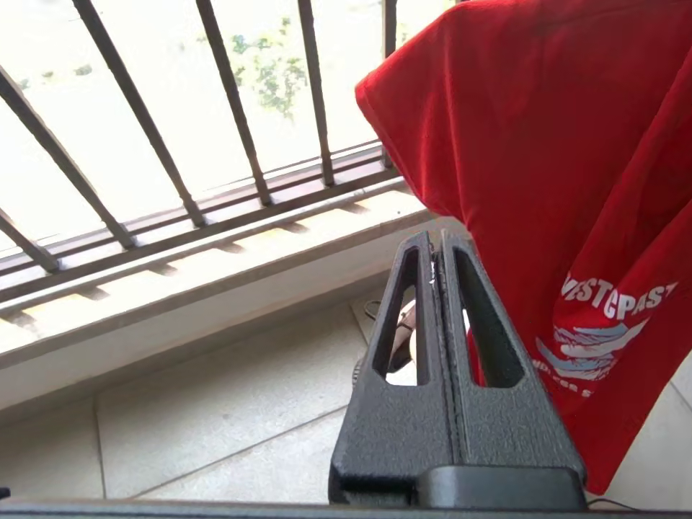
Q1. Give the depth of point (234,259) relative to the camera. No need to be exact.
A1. About 115 centimetres.

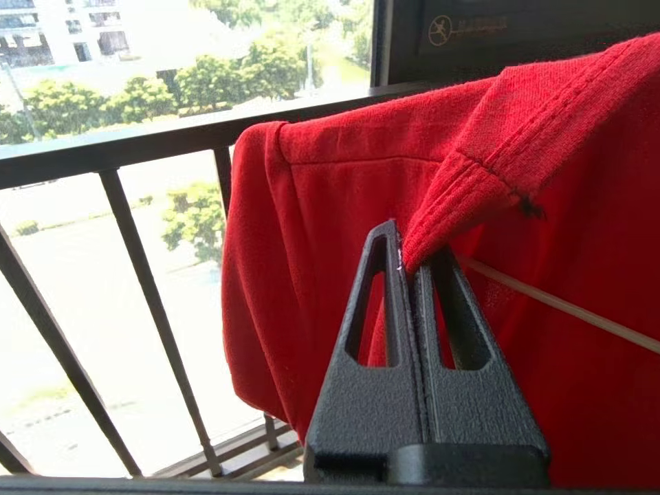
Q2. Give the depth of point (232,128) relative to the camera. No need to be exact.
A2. About 54 centimetres.

